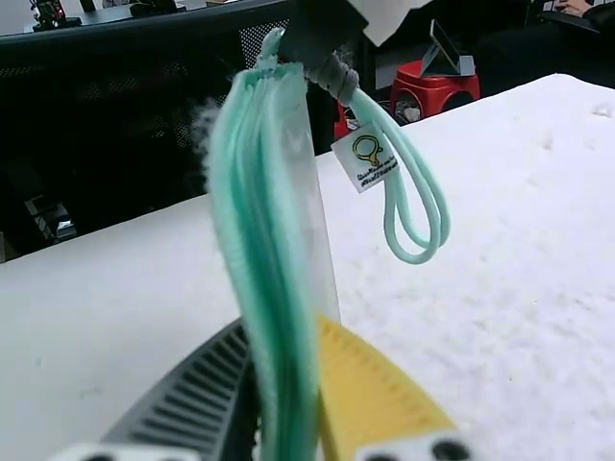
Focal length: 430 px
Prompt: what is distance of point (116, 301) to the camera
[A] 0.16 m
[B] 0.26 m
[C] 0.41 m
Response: [C]

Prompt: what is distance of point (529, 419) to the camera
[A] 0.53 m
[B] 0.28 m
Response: [B]

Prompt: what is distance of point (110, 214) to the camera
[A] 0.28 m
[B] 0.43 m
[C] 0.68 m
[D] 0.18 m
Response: [C]

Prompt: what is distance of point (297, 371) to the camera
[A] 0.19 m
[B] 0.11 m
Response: [B]

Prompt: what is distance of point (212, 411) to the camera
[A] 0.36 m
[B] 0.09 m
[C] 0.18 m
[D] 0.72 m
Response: [B]

